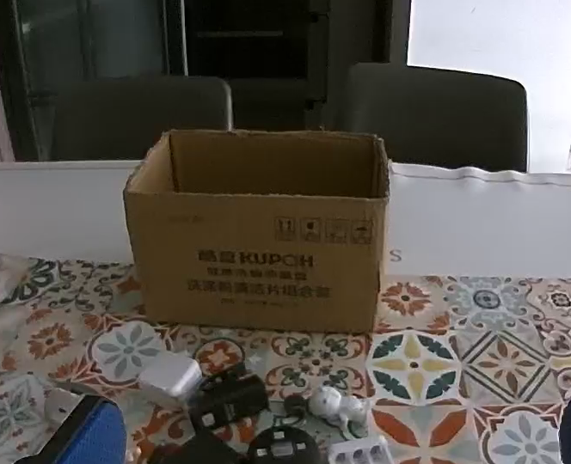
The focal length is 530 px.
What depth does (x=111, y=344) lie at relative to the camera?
1.670ft

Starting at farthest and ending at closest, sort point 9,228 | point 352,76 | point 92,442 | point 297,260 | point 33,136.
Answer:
1. point 33,136
2. point 352,76
3. point 9,228
4. point 297,260
5. point 92,442

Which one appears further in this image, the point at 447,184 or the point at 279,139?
the point at 447,184

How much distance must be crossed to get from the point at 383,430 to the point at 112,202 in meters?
0.533

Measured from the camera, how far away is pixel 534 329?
0.505 metres

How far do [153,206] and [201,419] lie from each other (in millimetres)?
186

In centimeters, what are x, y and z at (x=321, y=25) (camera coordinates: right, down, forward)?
(11.2, -71.5, 173.5)

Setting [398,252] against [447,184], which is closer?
[398,252]

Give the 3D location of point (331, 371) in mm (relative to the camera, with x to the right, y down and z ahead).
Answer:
(41, 128, 472)

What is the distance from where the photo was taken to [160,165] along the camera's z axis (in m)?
0.554

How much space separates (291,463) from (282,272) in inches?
6.83

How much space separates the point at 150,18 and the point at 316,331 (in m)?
1.508

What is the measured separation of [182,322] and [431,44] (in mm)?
1311

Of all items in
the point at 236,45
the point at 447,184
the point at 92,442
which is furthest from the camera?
the point at 236,45

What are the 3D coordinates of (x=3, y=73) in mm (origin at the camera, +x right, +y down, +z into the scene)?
(-1107, -612, 1785)

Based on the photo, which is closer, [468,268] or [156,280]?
[156,280]

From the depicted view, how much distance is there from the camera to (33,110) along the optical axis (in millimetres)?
1897

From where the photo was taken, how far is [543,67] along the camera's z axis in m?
1.505

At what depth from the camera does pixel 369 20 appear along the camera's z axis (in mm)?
1693

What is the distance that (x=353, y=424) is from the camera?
0.420m

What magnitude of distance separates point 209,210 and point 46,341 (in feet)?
0.787

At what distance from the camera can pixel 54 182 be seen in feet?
2.734

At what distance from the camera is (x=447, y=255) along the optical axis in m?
0.627
